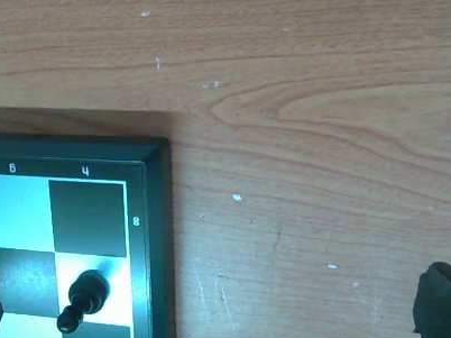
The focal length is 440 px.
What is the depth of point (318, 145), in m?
0.172
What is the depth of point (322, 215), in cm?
17.7
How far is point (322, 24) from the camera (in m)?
0.162
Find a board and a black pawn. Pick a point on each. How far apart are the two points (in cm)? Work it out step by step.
Board: at (58, 209), depth ~ 17.8 cm
Black pawn: at (88, 291), depth ~ 17.8 cm
Offset in the image plane ~ 3.5 cm
Depth offset = 17.8 - 17.8 = 0.0 cm
Straight-line distance = sqrt(offset in the image plane**2 + depth offset**2) = sqrt(3.5**2 + 0.0**2) = 3.5 cm
